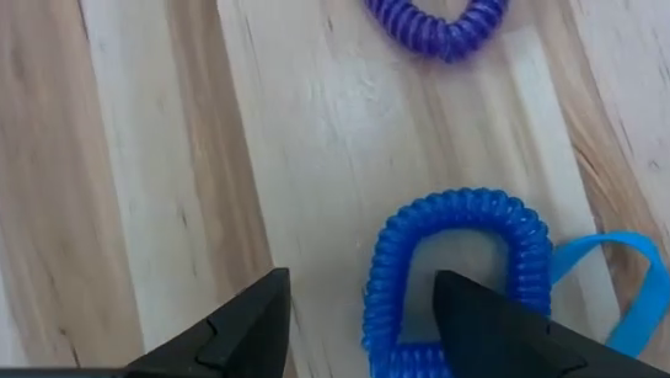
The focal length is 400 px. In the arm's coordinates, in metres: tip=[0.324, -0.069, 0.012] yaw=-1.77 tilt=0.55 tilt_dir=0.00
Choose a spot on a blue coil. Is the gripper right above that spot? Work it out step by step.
Blue coil: pixel (407, 363)
Spot straight below the gripper: (364, 294)
Gap right in the image ~ 0.011 m
Gap up in the image ~ -0.017 m
Image right, in the arm's axes = (cos(yaw), sin(yaw)) = (cos(-1.77), sin(-1.77)) = (-0.198, -0.980)
Image up, in the arm's axes = (-sin(yaw), cos(yaw)) = (0.980, -0.198)
Move = gap right * image right + gap up * image up = 0.011 * (-0.198, -0.980) + (-0.017) * (0.980, -0.198) = (-0.019, -0.007) m
Goal = tip + move = (0.324, -0.069) + (-0.019, -0.007) = (0.305, -0.076) m
Length of the move = sqrt((-0.019)**2 + (-0.007)**2) = 0.02025 m
Lined up (within 0.02 m)? 0.02025 >= 0.02, so no
